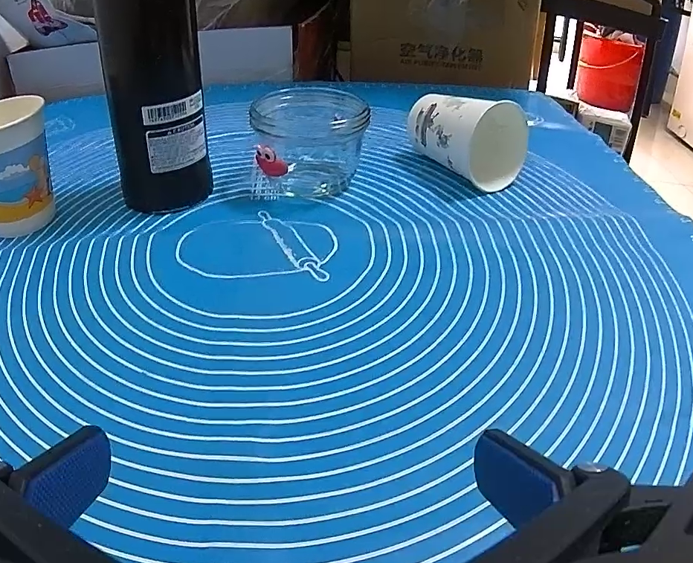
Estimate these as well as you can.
### Quick one: depth of point (145, 190) in mm? Answer in JSON.
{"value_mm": 354}

### Would point (302, 172) be farther from the viewpoint than point (152, 394)? Answer in JSON.
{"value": true}

### How far does the camera sit from point (406, 243) in mm? Answer in JSON.
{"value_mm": 344}

### What's the distance from my viewpoint to point (518, 146) in mm? Answer in JSON.
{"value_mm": 404}

### Between point (152, 394) and point (145, 190), how far is it in mm? Answer in JSON.
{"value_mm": 170}

### How far from point (602, 187) is point (302, 172) in mm? Answer in JSON.
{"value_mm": 255}

### Is the distance from the camera to point (628, 540) greater than the distance to point (602, 187)? Answer in JSON.
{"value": false}

### dist point (518, 146) to point (406, 243) in mm? Answer in JSON.
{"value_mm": 138}

